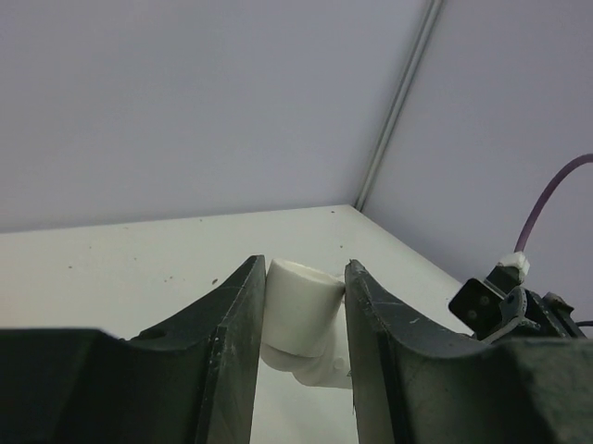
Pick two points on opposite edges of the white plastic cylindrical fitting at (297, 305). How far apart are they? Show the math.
Real span ≈ 3.3 cm
Edges: (283, 350), (310, 268)
Span in pixels = sqrt((310 - 283)^2 + (350 - 268)^2) = 86 px
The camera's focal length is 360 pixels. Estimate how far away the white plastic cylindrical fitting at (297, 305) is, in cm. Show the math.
Distance from the camera = focal length * real span / span in pixels = 360 * 3.3 / 86 = 13.8 cm
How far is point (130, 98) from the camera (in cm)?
54.7
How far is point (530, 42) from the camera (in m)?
0.693
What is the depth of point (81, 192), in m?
0.576
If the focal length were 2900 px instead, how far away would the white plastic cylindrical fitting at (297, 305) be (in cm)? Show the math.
Distance from the camera = focal length * real span / span in pixels = 2900 * 3.3 / 86 = 111.3 cm
